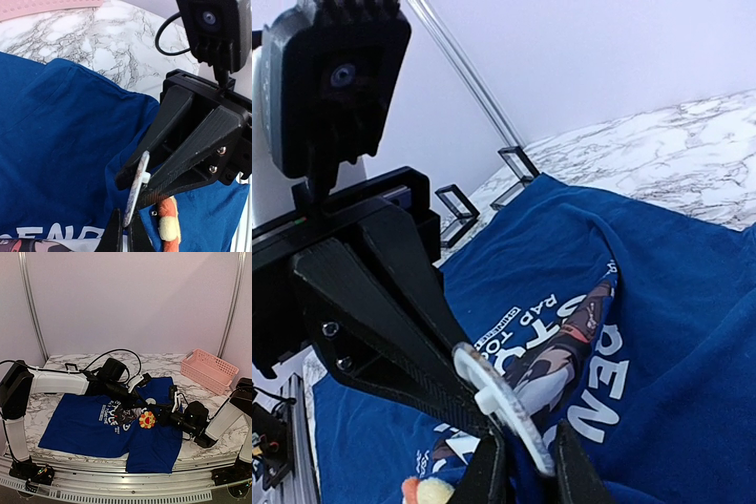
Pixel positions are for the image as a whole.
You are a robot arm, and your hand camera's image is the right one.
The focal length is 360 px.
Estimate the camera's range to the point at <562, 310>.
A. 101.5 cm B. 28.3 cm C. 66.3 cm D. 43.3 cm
B. 28.3 cm
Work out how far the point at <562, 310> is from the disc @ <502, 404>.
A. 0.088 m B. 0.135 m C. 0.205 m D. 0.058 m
C. 0.205 m
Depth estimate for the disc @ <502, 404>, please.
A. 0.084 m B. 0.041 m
A. 0.084 m
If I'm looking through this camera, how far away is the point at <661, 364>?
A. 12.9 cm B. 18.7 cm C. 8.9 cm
B. 18.7 cm
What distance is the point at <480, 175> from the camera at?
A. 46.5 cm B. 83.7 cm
B. 83.7 cm
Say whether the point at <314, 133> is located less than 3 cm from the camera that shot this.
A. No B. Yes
A. No
